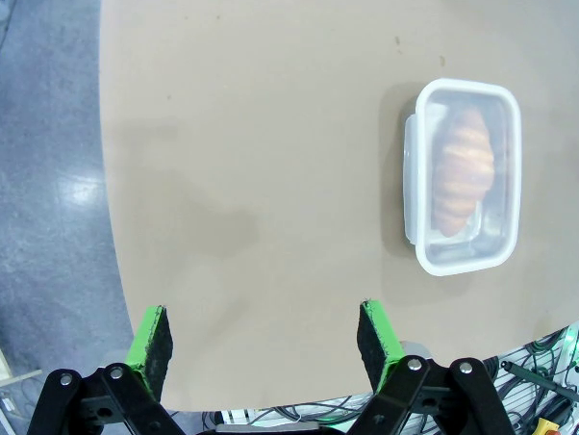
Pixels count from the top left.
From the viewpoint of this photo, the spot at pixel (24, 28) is 971 mm away.
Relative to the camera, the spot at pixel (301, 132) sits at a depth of 344 mm.
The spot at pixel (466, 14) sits 335 mm from the camera.
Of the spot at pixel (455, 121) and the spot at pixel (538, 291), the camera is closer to the spot at pixel (455, 121).
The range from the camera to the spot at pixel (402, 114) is 352 mm.
